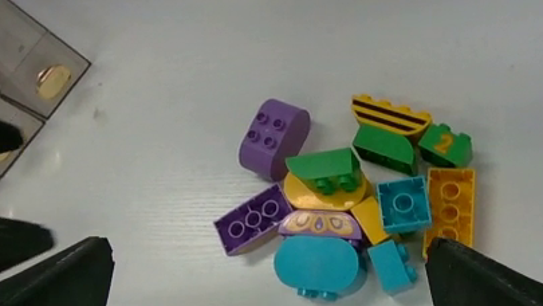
Width-wise, the teal square plastic brick at column 402, row 197 comes in at 3.1 cm.
Looking at the teal square plastic brick at column 402, row 197 and the purple rectangular plastic brick at column 275, row 137, what sits nearer the lens is the teal square plastic brick.
The purple rectangular plastic brick at column 275, row 137 and the teal square plastic brick at column 402, row 197 are 11.3 cm apart.
